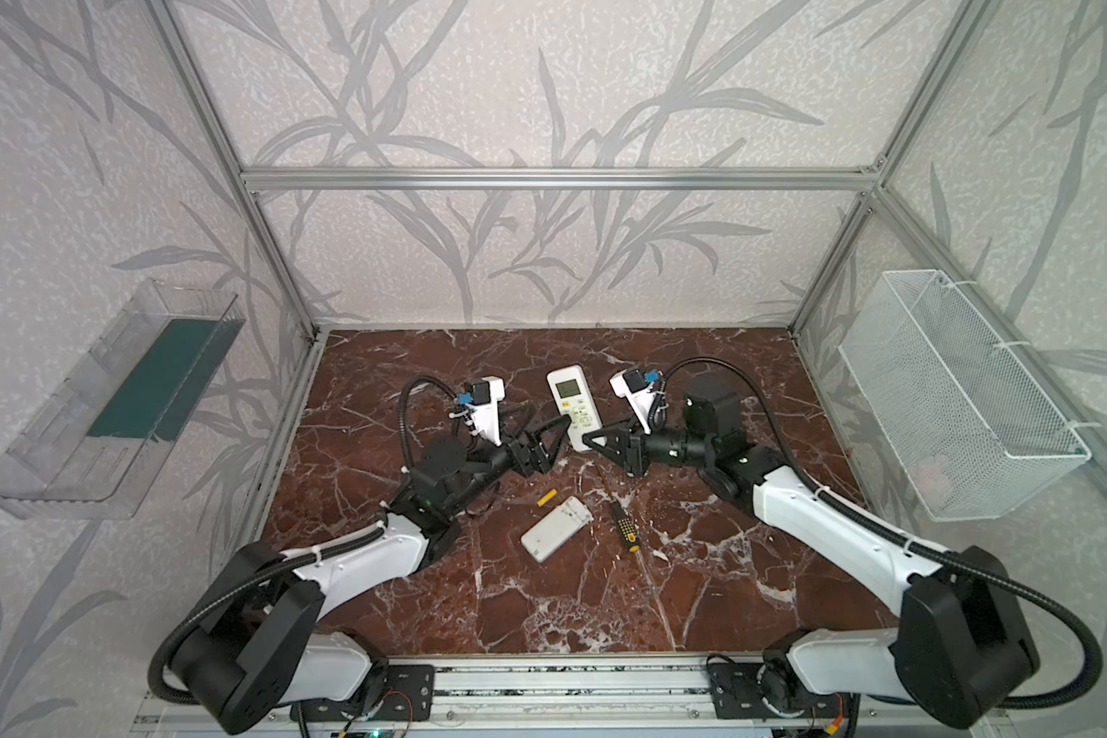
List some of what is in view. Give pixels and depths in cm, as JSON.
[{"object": "black yellow screwdriver", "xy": [629, 532], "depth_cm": 89.6}, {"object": "pink object in basket", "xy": [936, 487], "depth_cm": 74.7}]
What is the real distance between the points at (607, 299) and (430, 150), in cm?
52.7
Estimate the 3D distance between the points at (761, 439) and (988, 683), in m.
0.646
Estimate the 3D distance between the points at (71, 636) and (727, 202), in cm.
125.7
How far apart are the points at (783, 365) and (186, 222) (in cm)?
122.9
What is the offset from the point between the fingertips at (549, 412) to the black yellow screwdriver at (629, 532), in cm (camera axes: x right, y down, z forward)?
14.4, 21.9, 12.0
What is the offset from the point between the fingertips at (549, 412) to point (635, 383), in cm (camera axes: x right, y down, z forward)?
11.7, -4.5, -6.1
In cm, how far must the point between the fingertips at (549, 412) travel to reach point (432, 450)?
21.0
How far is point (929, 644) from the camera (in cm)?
42.7
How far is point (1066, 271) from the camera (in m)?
0.660
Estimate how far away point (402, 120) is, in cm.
91.2
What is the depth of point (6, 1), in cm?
56.1
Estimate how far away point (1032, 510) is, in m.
0.703
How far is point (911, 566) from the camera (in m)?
0.453
